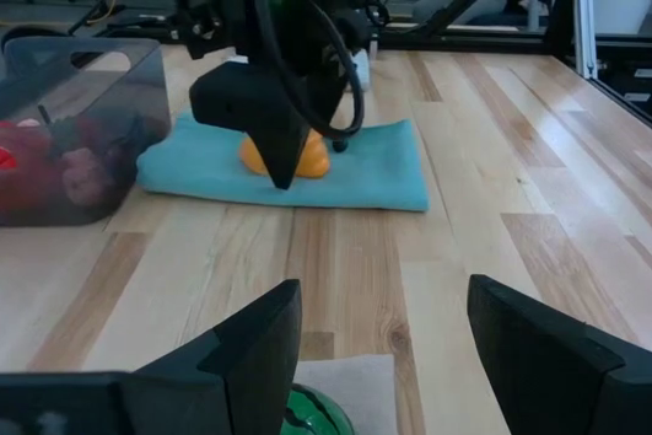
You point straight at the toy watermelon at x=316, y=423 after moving two centimetres to the left and four centimetres down.
